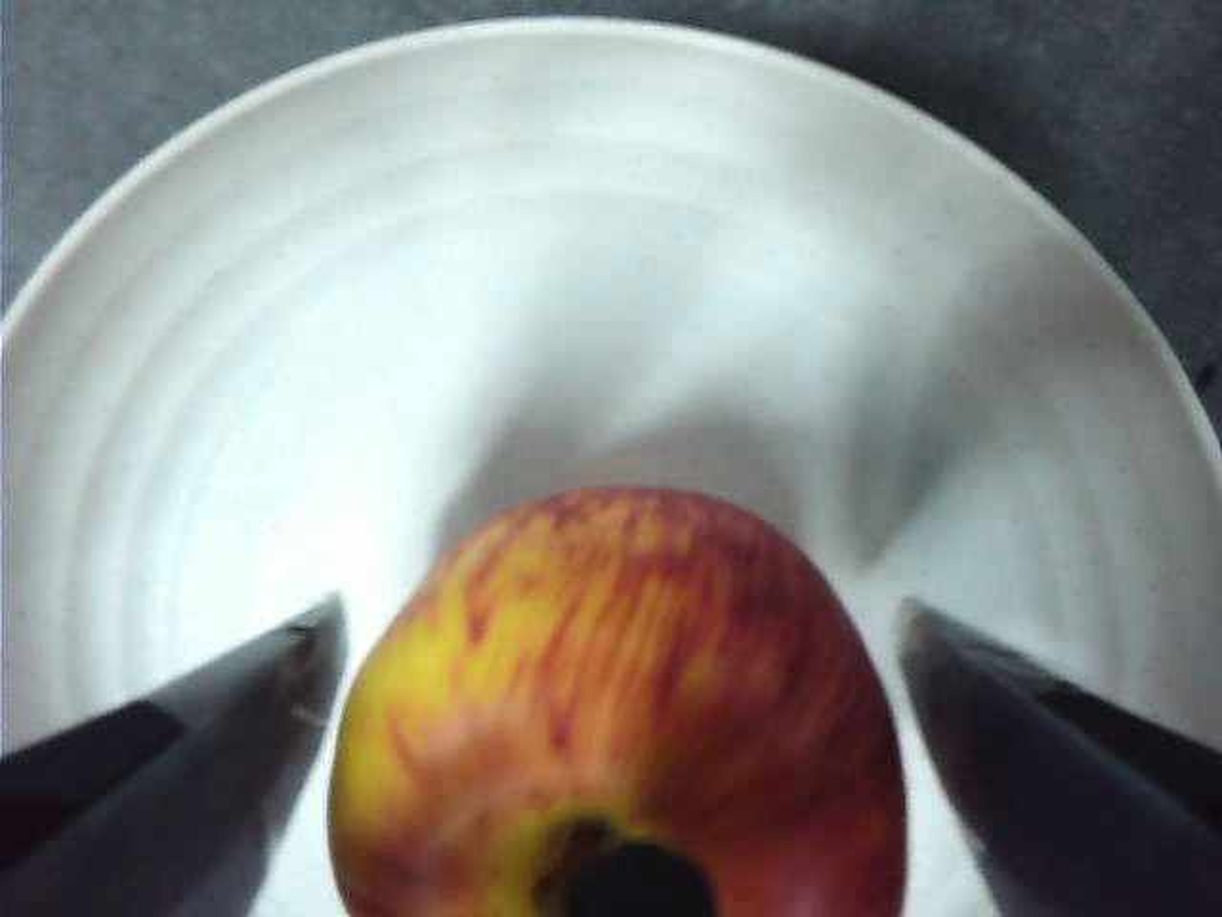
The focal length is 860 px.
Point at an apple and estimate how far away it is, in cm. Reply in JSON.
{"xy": [621, 705], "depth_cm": 8.3}
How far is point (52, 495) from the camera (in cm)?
13.6
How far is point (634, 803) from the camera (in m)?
0.082
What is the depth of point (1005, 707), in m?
0.105
